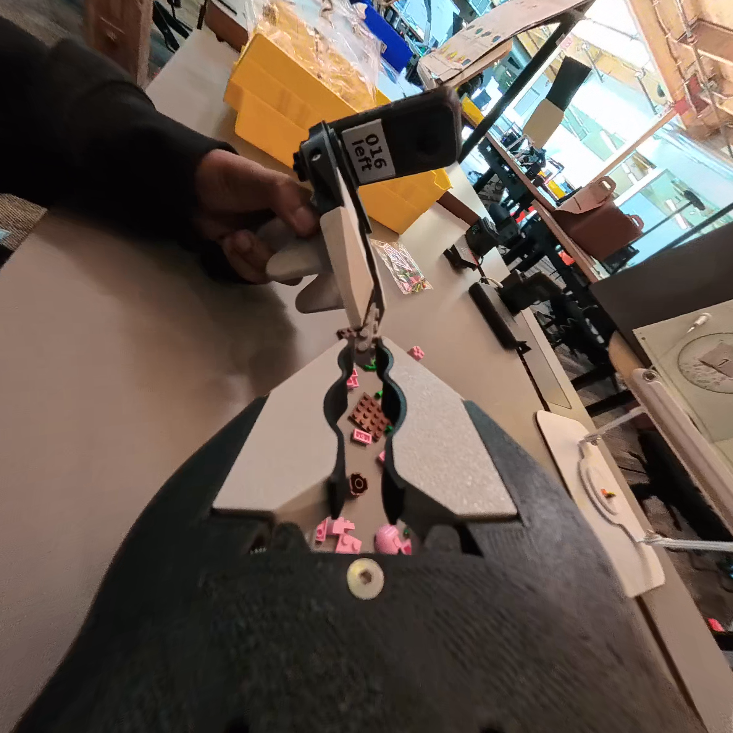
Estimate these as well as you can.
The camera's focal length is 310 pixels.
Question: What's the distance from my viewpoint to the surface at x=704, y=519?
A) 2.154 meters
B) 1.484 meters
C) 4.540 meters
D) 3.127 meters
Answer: B)

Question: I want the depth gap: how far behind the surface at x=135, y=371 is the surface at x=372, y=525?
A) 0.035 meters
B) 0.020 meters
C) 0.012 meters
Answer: A)

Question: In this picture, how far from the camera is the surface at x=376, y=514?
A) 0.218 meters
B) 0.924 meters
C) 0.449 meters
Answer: A)

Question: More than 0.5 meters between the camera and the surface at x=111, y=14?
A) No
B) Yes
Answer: B)

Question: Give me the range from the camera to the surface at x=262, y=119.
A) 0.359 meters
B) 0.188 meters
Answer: A)

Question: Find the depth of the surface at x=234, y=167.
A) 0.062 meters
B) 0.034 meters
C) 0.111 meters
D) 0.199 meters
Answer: D)

